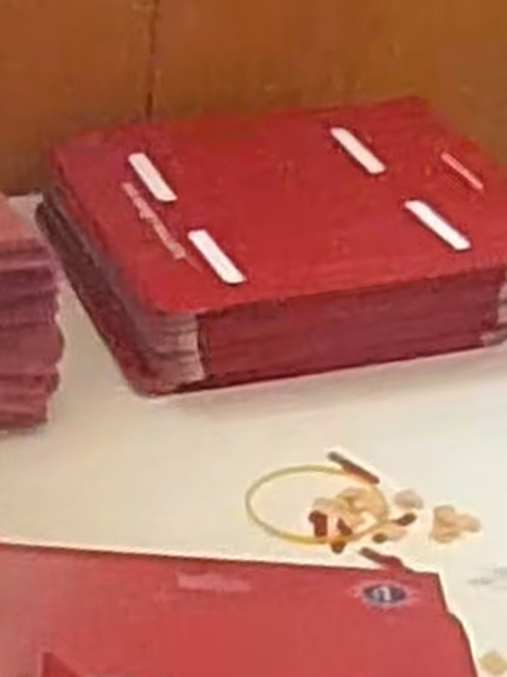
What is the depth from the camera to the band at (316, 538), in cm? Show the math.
Edge pixels: (246, 515), (369, 530)
Actual size parallel to the image plane ~ 5.7 cm
Apparent size = sqrt((369 - 246)**2 + (530 - 515)**2) = 124 px
Focal length ~ 1290 px
Depth = focal length * actual size / apparent size = 1290 * 5.7 / 124 = 59.3 cm
